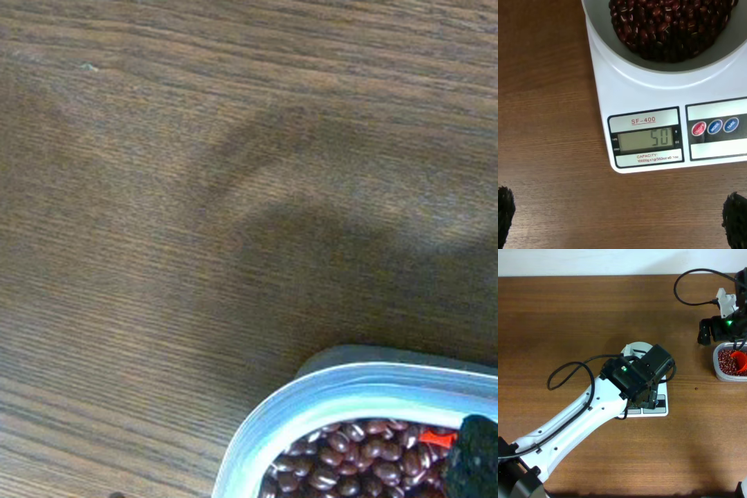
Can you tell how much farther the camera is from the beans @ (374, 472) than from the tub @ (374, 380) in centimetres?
3 cm

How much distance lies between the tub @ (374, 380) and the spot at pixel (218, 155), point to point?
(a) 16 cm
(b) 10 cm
b

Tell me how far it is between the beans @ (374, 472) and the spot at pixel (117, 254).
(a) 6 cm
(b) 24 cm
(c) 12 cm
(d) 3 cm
c

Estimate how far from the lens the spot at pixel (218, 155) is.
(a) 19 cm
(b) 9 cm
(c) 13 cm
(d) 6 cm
a

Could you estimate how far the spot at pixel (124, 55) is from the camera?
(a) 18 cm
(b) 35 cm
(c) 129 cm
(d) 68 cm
a

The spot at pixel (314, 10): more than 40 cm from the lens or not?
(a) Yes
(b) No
b

